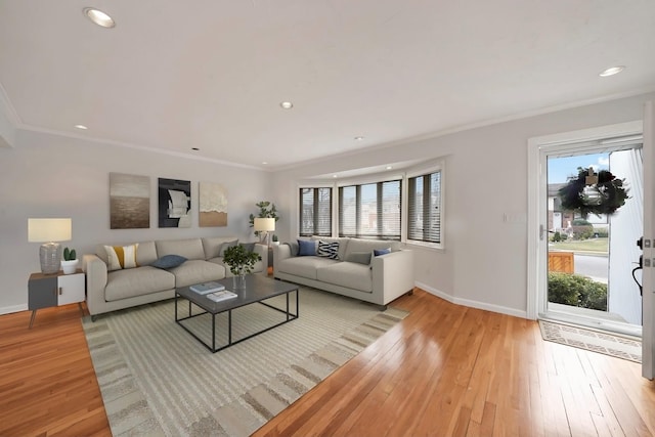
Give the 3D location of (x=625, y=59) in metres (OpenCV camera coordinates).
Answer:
(2.29, -1.22, 1.91)

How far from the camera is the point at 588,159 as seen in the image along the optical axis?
2861mm

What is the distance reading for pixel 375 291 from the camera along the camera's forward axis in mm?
3283

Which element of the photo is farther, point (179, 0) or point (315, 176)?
point (315, 176)

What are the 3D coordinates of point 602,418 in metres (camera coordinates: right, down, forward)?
(1.70, 1.24, 1.54)

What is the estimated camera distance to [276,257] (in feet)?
15.1

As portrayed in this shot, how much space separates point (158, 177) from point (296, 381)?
4132 mm

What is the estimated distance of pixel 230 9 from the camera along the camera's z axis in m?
1.41

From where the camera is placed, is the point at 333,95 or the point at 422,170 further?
the point at 422,170

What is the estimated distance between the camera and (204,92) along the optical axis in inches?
93.1

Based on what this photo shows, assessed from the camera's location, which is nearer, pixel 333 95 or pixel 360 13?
pixel 360 13

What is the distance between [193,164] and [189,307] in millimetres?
2867

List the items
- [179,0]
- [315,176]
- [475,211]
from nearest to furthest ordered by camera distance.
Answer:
[179,0] < [475,211] < [315,176]

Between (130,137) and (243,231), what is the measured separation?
8.69 ft

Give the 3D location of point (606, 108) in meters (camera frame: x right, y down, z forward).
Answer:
(2.83, -1.11, 2.52)

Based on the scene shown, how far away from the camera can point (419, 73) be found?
6.78 ft

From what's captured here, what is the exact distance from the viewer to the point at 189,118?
2.96 m

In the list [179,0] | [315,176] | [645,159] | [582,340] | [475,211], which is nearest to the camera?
[179,0]

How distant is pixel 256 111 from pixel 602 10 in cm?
274

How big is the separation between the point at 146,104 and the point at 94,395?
2593 millimetres

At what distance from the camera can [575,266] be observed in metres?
3.04

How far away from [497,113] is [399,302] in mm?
2711

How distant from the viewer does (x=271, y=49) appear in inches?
69.3
